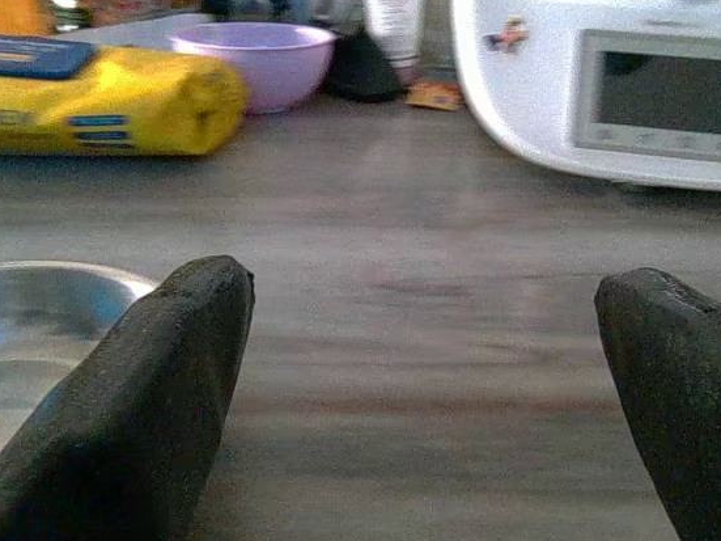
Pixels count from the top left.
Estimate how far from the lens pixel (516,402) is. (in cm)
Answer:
19.4
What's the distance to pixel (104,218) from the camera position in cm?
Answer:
30.2
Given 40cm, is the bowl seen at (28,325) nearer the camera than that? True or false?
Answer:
True.
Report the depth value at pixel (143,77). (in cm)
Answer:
33.1
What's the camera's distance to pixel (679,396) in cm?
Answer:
7.1
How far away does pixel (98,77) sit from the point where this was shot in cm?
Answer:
34.5
